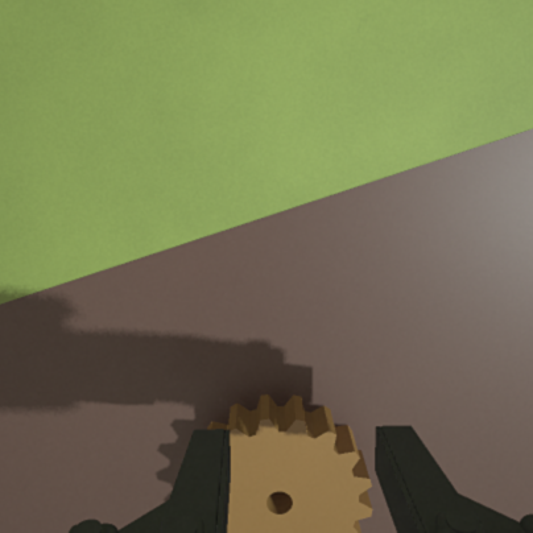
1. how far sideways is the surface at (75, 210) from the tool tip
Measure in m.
Left: 0.056 meters
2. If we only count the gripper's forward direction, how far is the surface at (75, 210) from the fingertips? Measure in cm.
2.4 centimeters
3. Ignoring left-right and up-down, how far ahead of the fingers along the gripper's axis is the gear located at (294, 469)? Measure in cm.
1.3 centimeters
